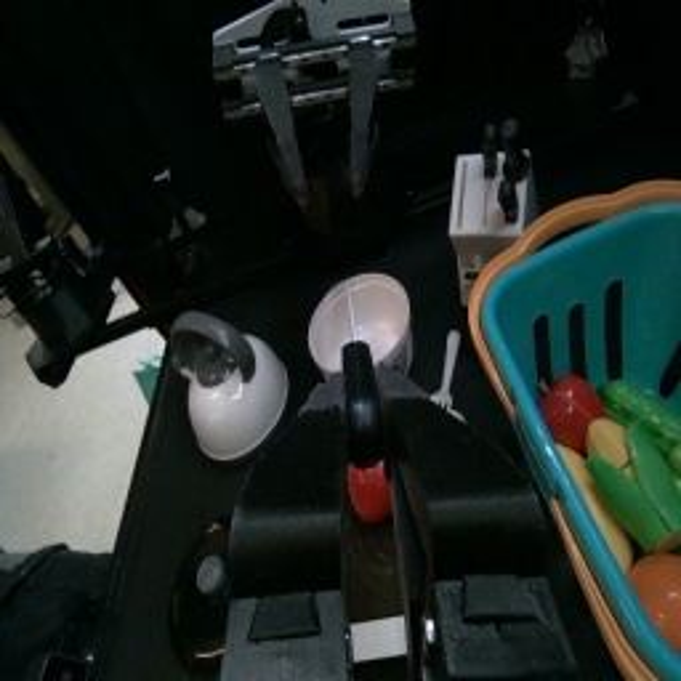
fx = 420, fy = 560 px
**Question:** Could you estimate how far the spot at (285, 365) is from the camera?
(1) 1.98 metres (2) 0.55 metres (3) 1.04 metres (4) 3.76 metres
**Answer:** 2

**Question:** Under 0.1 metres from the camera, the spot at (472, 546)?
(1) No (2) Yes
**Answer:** 2

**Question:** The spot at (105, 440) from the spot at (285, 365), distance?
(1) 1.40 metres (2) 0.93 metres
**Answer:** 1

